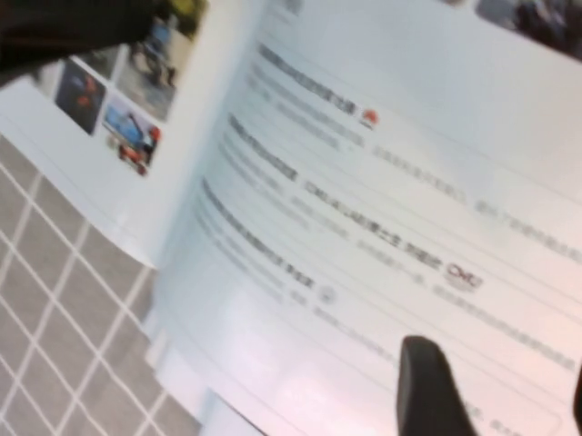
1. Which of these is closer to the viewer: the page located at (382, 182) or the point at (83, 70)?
the page located at (382, 182)
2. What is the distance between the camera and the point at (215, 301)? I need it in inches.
9.4 in
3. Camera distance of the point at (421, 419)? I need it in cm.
8.1 cm
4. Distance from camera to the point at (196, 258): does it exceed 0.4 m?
no
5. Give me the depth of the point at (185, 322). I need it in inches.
10.0 in
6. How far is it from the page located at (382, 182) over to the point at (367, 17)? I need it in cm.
5.4 cm
